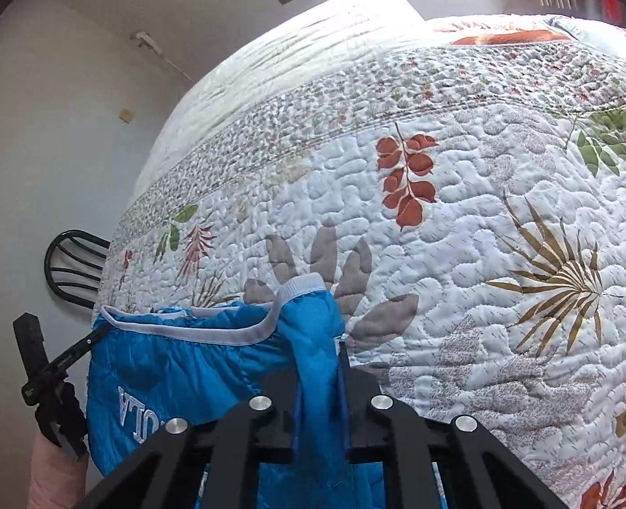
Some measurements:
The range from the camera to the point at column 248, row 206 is 0.310 m.
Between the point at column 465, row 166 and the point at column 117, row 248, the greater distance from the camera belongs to the point at column 117, row 248.
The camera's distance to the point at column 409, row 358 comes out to 0.155 m.
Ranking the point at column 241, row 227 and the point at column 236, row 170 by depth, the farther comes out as the point at column 236, row 170.
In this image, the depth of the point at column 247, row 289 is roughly 0.260 m.
